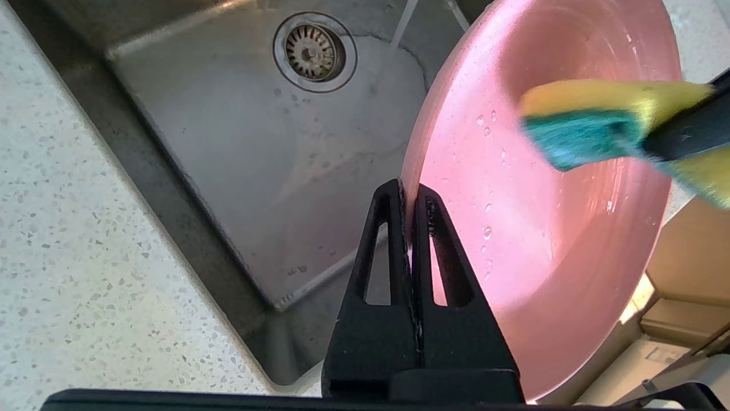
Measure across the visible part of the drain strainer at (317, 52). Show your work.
True size ~ 11.8 cm
Opposite edges: (274, 52), (356, 52)
Size in the image = 356 - 274 = 82 px
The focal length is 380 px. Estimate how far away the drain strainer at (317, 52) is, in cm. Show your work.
Distance from the camera = focal length * true size / size in the image = 380 * 11.8 / 82 = 54.7 cm
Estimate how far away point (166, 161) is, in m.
0.452
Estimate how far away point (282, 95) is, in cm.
51.3
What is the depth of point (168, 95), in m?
0.472
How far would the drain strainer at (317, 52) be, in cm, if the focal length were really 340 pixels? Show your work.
Distance from the camera = focal length * true size / size in the image = 340 * 11.8 / 82 = 48.9 cm
